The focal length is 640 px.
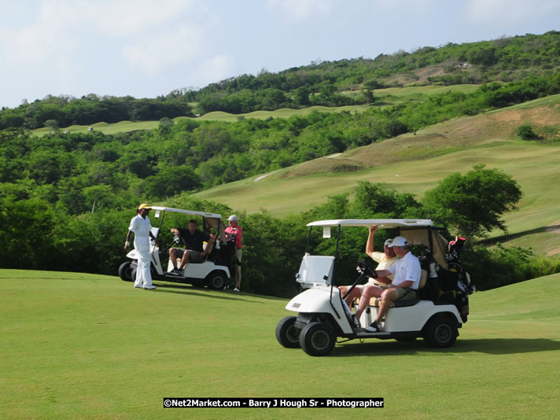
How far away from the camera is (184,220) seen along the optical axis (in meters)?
33.2

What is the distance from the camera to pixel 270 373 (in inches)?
305

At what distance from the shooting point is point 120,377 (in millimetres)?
7304

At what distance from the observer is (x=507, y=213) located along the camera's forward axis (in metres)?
77.7

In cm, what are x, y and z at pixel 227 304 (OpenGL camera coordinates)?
(-127, -231, -1552)

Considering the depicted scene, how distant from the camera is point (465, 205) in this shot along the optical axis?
6427cm

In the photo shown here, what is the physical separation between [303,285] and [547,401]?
442 cm

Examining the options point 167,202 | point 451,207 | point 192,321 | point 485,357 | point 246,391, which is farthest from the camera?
point 451,207

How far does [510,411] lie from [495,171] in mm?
69118

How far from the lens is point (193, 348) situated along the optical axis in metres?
9.47

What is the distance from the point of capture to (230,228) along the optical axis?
62.7ft

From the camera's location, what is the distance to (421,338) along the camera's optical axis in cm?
1141

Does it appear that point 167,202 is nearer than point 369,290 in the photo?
No

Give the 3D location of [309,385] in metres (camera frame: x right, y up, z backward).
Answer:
(0.33, -1.95, -7.07)

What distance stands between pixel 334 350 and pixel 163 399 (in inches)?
159

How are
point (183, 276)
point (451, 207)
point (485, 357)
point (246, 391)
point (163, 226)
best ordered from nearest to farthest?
point (246, 391) < point (485, 357) < point (183, 276) < point (163, 226) < point (451, 207)

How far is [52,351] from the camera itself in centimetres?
881

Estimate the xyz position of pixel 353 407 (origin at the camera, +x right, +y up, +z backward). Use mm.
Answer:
(724, -1940, -6261)

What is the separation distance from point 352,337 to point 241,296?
9.50 m

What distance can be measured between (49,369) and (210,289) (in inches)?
455

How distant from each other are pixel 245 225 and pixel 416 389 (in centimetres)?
3406

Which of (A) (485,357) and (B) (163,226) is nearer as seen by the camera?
(A) (485,357)

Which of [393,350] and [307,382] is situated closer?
[307,382]
